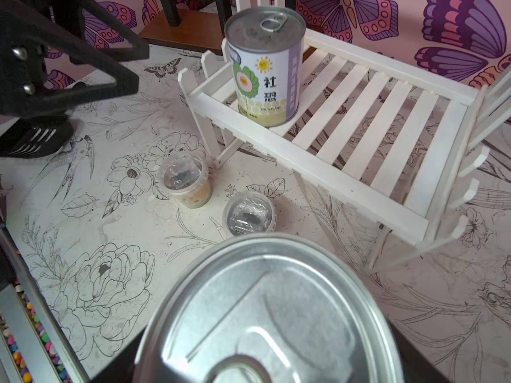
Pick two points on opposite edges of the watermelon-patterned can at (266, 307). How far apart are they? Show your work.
Actual size ≈ 6.9 cm
Edges: (157, 307), (378, 307)
Size in the image = 378 - 157 = 221 px
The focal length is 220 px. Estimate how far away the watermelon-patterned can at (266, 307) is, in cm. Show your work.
Depth = focal length × actual size / size in the image = 220 × 6.9 / 221 = 6.9 cm
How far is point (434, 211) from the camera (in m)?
0.186
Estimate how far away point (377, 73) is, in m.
0.295
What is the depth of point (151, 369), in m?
0.061
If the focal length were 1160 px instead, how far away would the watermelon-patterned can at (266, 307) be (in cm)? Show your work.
Depth = focal length × actual size / size in the image = 1160 × 6.9 / 221 = 36.2 cm
